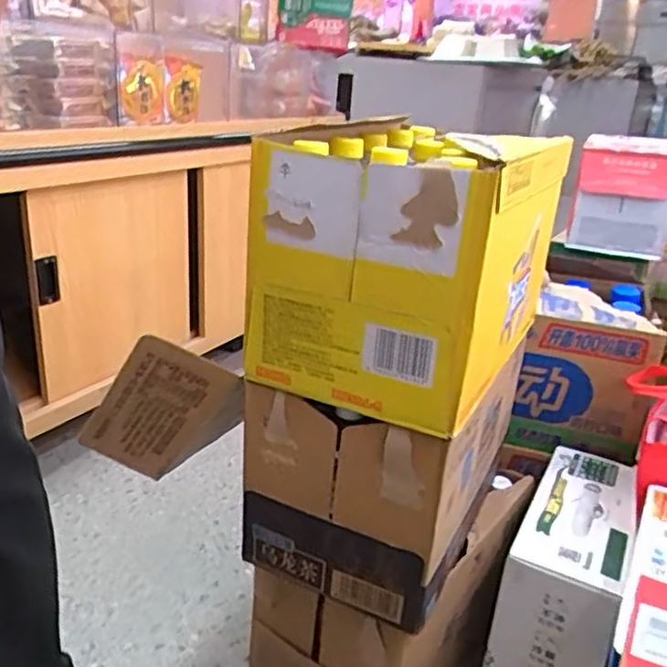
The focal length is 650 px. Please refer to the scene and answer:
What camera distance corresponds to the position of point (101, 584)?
3.024 ft

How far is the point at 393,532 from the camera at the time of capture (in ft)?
1.940

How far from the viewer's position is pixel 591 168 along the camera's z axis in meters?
1.216

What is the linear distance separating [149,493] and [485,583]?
1.995 feet

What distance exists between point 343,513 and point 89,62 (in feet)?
2.672

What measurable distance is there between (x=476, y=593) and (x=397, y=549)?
0.783 feet

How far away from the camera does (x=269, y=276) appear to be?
0.558 metres

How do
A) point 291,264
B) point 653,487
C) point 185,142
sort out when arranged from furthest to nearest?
point 185,142
point 653,487
point 291,264

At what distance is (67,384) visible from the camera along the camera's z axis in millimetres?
1118

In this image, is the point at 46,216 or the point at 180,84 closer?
the point at 46,216

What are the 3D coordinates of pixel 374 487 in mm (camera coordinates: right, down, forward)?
(37, 139, 590)

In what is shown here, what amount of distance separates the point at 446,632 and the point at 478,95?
82.46 inches

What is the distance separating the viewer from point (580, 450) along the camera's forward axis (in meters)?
0.906

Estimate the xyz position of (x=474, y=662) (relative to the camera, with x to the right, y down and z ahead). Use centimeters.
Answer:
(17.5, 40.9, 80.8)

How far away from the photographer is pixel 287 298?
1.827 feet

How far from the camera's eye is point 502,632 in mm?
735

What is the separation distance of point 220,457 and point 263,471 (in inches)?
24.44

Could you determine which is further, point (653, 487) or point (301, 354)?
point (653, 487)

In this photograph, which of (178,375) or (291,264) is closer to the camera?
(291,264)

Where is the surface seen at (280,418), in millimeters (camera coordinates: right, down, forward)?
(-49, 79, 608)

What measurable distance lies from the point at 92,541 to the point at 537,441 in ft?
2.267

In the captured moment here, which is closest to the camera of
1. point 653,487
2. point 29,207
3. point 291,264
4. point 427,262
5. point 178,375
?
point 427,262

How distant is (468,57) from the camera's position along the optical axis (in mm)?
2469
